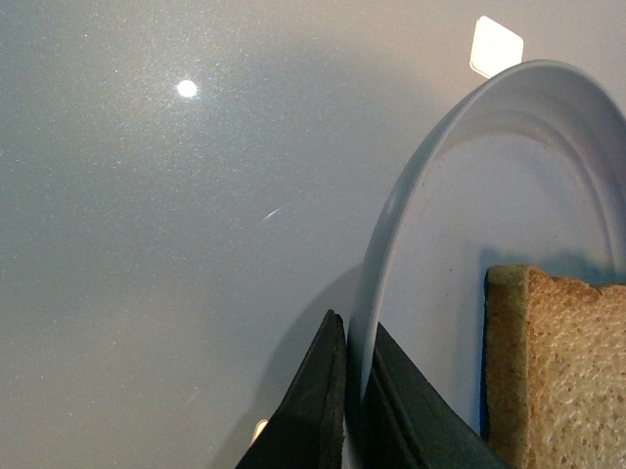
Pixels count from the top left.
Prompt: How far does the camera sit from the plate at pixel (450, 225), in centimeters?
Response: 13.0 cm.

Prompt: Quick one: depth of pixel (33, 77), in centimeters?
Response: 17.6 cm.

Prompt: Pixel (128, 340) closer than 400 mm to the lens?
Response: Yep.

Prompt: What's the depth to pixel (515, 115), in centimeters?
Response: 14.2 cm.

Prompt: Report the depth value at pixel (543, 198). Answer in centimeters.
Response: 16.5 cm.

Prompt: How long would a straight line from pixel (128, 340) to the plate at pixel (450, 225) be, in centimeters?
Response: 14.5 cm.

